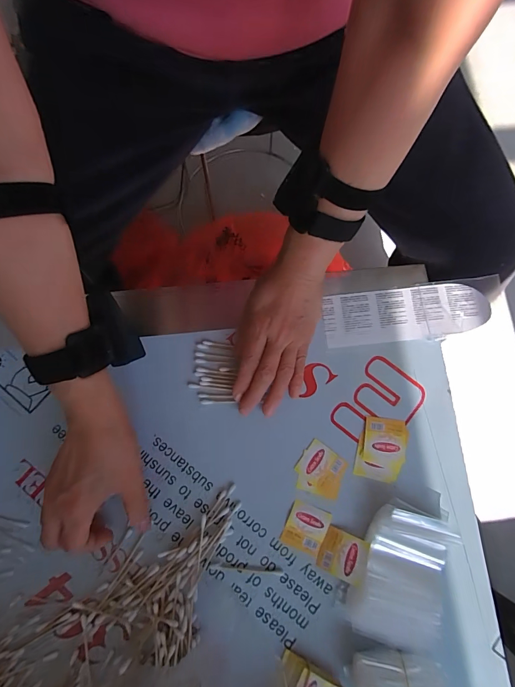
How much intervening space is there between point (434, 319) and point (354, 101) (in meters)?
0.243

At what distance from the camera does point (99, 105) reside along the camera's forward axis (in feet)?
1.242

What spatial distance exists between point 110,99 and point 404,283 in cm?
37.7

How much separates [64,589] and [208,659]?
0.492 feet

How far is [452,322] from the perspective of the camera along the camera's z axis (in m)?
0.396

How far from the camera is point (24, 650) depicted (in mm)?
323

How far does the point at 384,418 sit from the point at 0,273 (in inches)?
14.01

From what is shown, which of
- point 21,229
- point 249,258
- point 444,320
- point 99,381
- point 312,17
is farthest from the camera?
point 249,258

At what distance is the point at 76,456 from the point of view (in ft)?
0.953

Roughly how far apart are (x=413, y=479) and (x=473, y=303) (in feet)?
0.668

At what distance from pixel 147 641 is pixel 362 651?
19.6 cm

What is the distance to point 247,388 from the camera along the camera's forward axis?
0.359m

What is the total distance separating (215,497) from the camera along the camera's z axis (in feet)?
1.173

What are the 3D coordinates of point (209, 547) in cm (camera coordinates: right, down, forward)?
(-4.6, 19.4, 34.0)

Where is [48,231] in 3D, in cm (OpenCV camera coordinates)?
(-14.7, -7.9, 25.2)

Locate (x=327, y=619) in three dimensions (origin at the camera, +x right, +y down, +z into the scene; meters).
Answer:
(0.065, 0.259, 0.337)

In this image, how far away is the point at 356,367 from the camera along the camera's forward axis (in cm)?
38.8

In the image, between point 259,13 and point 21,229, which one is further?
point 259,13

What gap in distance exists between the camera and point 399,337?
394 millimetres

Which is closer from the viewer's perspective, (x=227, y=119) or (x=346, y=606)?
(x=346, y=606)

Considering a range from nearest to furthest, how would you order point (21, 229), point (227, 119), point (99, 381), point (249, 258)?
point (21, 229)
point (99, 381)
point (227, 119)
point (249, 258)

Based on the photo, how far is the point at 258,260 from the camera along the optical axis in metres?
0.796

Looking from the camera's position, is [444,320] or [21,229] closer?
[21,229]
